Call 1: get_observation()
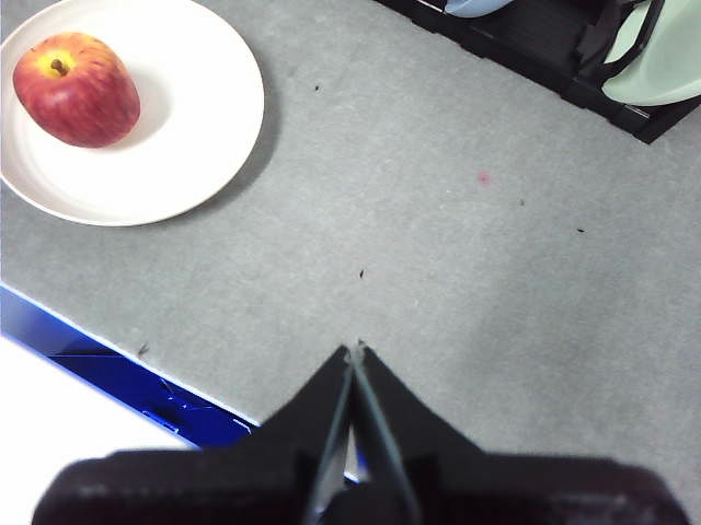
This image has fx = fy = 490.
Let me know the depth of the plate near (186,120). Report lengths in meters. 0.391 metres
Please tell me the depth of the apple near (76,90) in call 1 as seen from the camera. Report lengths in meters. 0.307 metres
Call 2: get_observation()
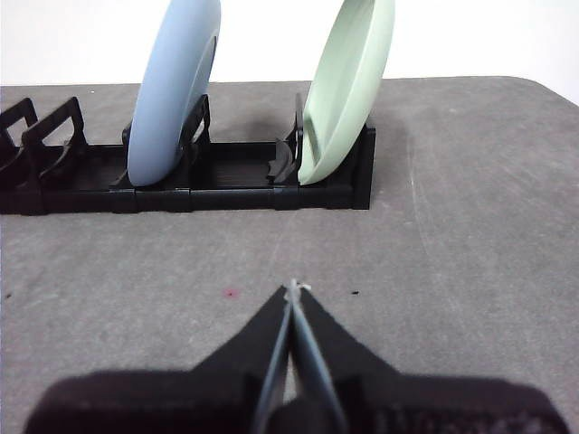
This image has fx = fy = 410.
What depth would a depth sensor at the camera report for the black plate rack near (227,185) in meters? 0.414 metres
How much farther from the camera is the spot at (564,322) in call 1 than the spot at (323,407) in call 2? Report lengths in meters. 0.304 metres
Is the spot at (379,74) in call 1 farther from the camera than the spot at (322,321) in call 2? Yes
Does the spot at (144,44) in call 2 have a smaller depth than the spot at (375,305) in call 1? No
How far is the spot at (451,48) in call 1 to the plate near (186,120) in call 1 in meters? 0.239 metres
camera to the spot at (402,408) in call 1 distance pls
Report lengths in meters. 0.094 metres
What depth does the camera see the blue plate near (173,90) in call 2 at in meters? 0.301 metres
